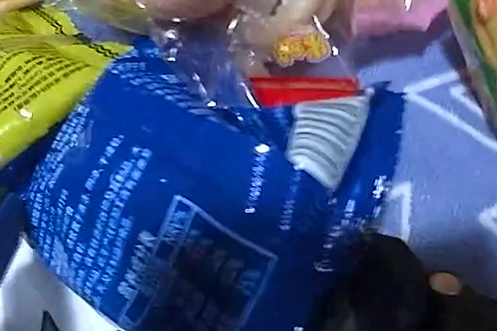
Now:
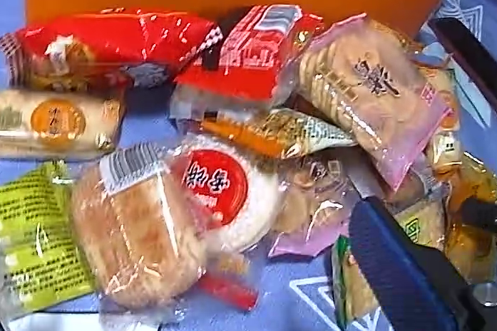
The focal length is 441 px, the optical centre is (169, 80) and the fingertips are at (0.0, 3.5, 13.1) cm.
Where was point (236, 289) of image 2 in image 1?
[318, 82]
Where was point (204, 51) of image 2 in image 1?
out of view
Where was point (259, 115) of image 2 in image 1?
out of view
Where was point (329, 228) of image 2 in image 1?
out of view
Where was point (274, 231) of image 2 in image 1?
out of view
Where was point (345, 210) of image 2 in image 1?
out of view
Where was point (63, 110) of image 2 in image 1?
out of view
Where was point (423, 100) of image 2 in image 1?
out of view
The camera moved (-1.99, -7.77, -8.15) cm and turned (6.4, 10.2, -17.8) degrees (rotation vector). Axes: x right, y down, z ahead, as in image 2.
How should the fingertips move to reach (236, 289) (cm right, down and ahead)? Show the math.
In image 1: (318, 82)
Lens distortion: too large to triangulate
Estimated depth ≈ 19.4 cm
Right of the camera ≈ 3.2 cm
Down from the camera ≈ 10.1 cm
Offset = (right, down, depth) - fingertips = (3.2, 10.1, 19.4) - (0.0, 3.5, 13.1) = (3.2, 6.6, 6.3) cm
Between the fingers? no
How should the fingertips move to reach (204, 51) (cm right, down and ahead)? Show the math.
In image 1: out of view, so can't triangulate
Estimated depth ≈ 24.4 cm
Right of the camera = (x - centre x) · depth / focal length = (204 - 169) · 24.4 / 441 = 1.9 cm
Down from the camera = (y - centre y) · depth / focal length = (51 - 80) · 24.4 / 441 = -1.6 cm
Offset = (right, down, depth) - fingertips = (1.9, -1.6, 24.4) - (0.0, 3.5, 13.1) = (1.9, -5.1, 11.3) cm
Between the fingers? no
